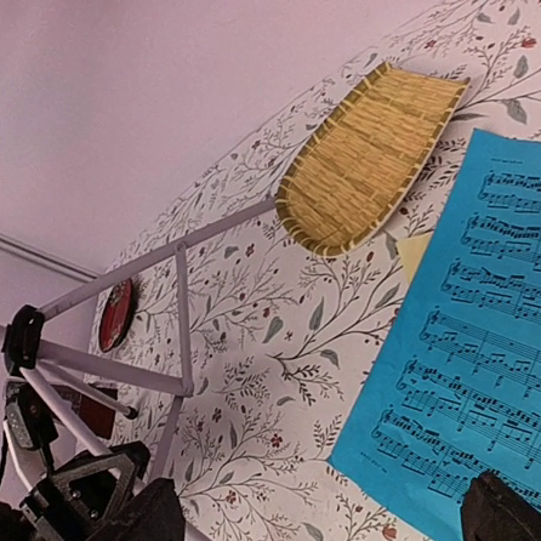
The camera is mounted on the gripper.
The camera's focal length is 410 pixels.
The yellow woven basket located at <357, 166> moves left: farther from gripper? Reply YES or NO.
NO
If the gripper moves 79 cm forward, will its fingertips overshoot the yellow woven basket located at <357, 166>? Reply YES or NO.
YES
